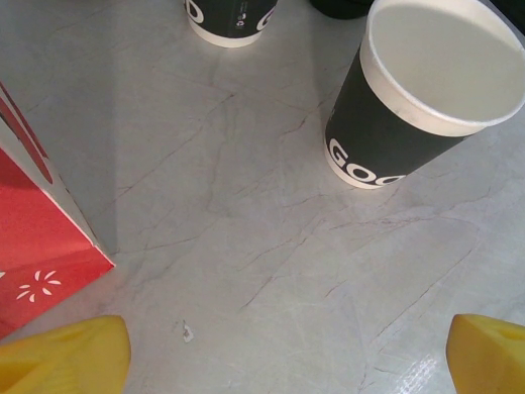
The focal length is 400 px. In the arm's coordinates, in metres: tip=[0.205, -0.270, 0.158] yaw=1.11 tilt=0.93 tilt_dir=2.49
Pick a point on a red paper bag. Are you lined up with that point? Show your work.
Red paper bag: at (33, 251)
Where the gripper would land, going straight down: (223, 362)
Offset right in the image ≈ -0.084 m
Offset up in the image ≈ 0.036 m
Image right, in the arm's axes = (cos(yaw), sin(yaw)) = (cos(1.11), sin(1.11)) = (0.445, 0.896)
Image up, in the arm's axes = (-sin(yaw), cos(yaw)) = (-0.896, 0.445)
Move = offset right * image right + offset up * image up = -0.084 * (0.445, 0.896) + 0.036 * (-0.896, 0.445) = (-0.070, -0.059) m
Goal = tip + move = (0.205, -0.270) + (-0.070, -0.059) = (0.135, -0.329) m
Distance to move = sqrt((-0.070)^2 + (-0.059)^2) = 0.092 m
Lined up (within 0.02 m)? 0.092 >= 0.02, so no
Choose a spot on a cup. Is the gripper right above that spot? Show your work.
Cup: at (439, 74)
Where the gripper would land, going straight down: (223, 362)
Offset right in the image ≈ 0.104 m
Offset up in the image ≈ 0.148 m
Image right, in the arm's axes = (cos(yaw), sin(yaw)) = (cos(1.11), sin(1.11)) = (0.445, 0.896)
Image up, in the arm's axes = (-sin(yaw), cos(yaw)) = (-0.896, 0.445)
Move = offset right * image right + offset up * image up = 0.104 * (0.445, 0.896) + 0.148 * (-0.896, 0.445) = (-0.086, 0.159) m
Goal = tip + move = (0.205, -0.270) + (-0.086, 0.159) = (0.119, -0.111) m
Distance to move = sqrt((-0.086)^2 + 0.159^2) = 0.181 m
Lined up (within 0.02 m)? 0.181 >= 0.02, so no
